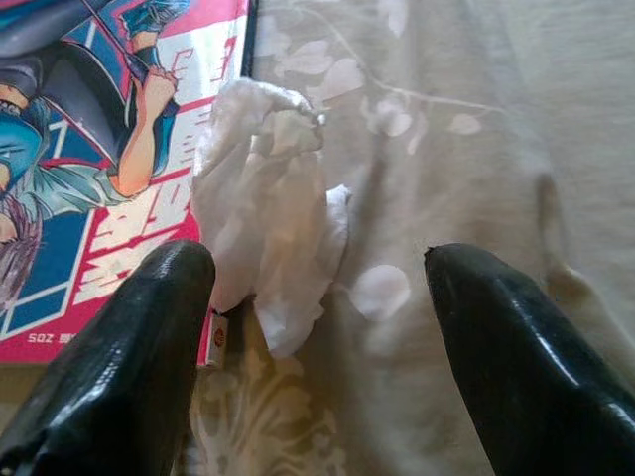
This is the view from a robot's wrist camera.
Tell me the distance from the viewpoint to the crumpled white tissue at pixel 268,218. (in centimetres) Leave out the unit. 11.8
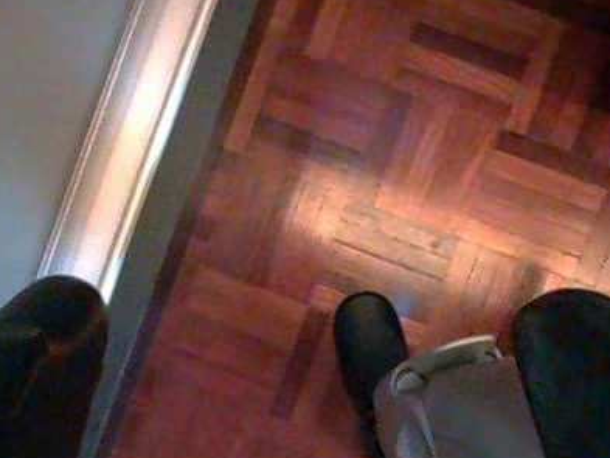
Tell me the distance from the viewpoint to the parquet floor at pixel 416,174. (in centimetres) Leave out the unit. 65.9
